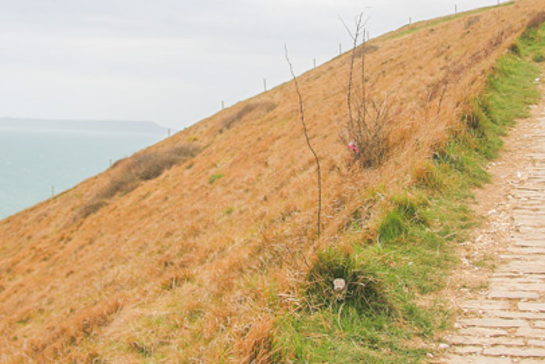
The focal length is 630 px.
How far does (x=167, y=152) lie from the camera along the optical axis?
1128 inches

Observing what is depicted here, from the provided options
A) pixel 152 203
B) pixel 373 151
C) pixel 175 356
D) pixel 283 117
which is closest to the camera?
pixel 175 356

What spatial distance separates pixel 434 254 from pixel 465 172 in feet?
8.67

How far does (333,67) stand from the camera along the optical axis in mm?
39229

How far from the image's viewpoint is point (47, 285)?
1821 centimetres

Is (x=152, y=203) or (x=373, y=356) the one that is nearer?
(x=373, y=356)

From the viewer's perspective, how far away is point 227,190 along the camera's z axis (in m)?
16.7

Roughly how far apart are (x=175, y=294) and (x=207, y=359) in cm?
393

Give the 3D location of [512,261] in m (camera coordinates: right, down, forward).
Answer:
(2.42, 0.76, 6.77)

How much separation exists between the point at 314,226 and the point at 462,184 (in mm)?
2290

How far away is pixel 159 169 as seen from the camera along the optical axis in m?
27.8

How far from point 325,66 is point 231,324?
39.1 metres

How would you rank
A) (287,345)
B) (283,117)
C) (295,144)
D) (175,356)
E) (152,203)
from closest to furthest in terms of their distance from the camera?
(287,345) < (175,356) < (295,144) < (152,203) < (283,117)

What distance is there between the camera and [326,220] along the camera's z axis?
8.00m

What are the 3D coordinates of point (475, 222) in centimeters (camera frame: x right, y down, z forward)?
(238, 43, 775)

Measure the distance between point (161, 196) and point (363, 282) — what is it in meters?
16.8

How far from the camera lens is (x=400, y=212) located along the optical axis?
7.47 metres

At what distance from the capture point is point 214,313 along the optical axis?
20.8 feet

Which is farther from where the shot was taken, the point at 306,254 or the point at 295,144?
the point at 295,144

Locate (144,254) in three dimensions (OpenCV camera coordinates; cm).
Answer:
(-300, 162, 1471)

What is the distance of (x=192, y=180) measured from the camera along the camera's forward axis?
2168 centimetres

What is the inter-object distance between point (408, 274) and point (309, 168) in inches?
274

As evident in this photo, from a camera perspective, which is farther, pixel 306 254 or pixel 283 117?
pixel 283 117
